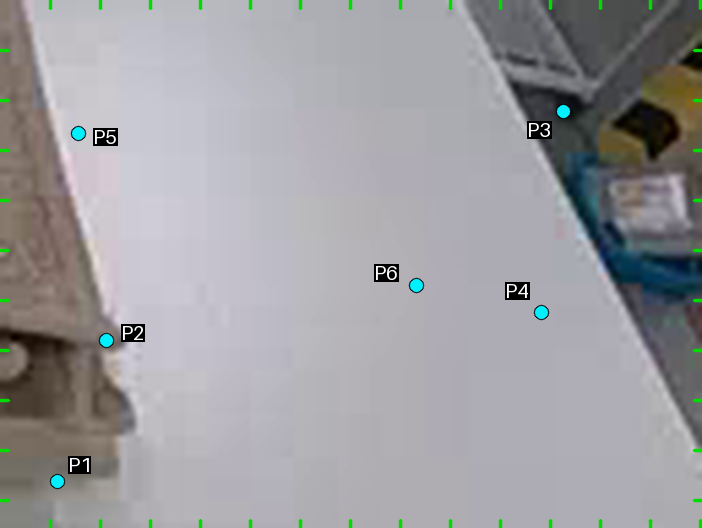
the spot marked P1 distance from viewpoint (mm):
299
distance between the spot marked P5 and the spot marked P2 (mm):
112
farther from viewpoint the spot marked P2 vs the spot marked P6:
spot marked P6
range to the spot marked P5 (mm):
380
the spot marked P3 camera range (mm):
2439
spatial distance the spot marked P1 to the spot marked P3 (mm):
2229
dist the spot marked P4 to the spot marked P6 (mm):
63
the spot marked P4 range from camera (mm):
467
